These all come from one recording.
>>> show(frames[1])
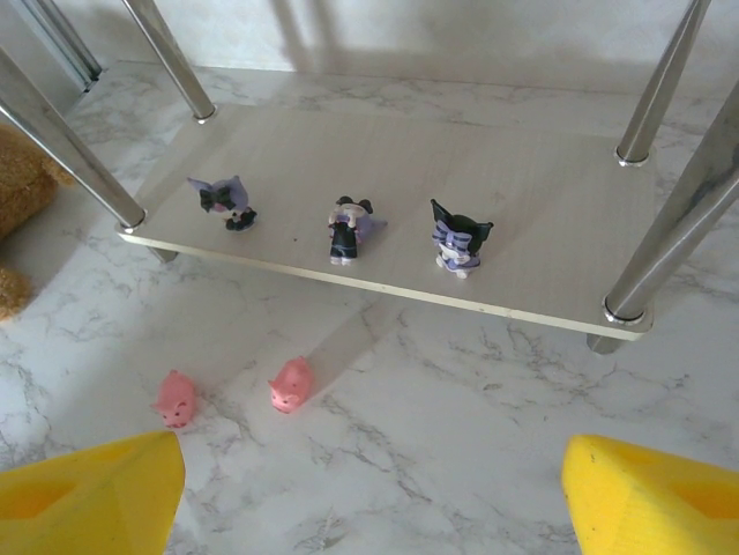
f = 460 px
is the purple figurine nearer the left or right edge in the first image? left
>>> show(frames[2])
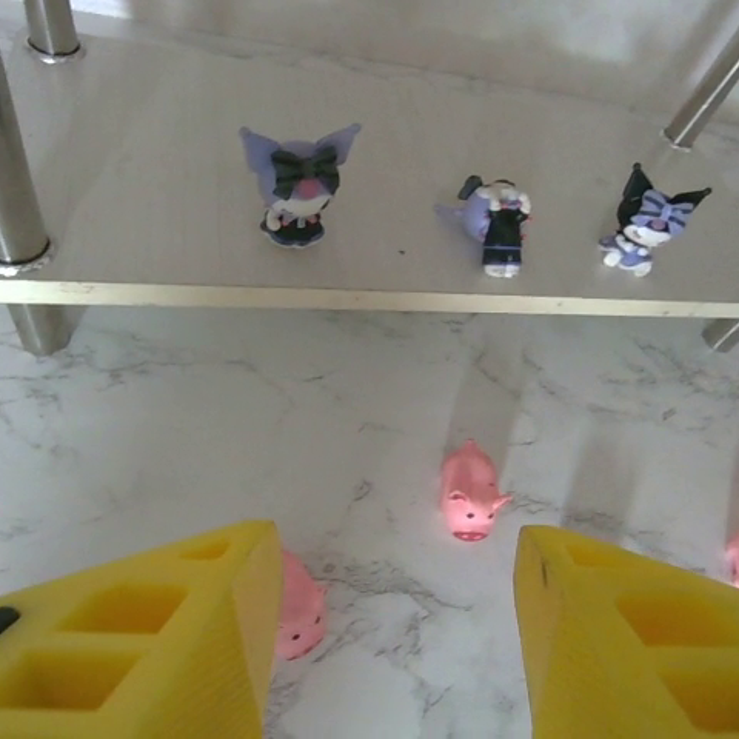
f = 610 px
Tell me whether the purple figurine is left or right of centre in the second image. right
